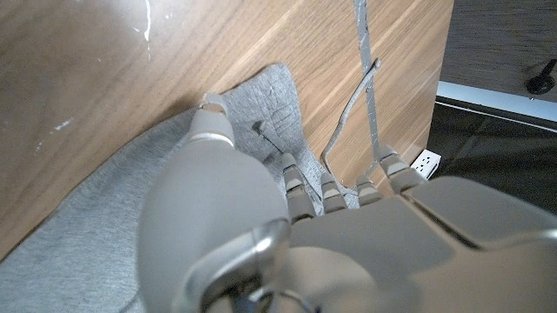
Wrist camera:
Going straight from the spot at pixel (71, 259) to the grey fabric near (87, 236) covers 2.1 centimetres.
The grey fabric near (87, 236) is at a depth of 14.2 centimetres.
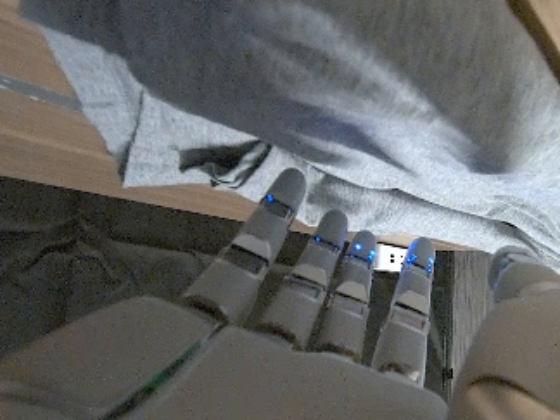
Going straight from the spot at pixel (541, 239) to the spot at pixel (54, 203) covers 47.2 centimetres.
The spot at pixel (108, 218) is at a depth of 48.5 centimetres.
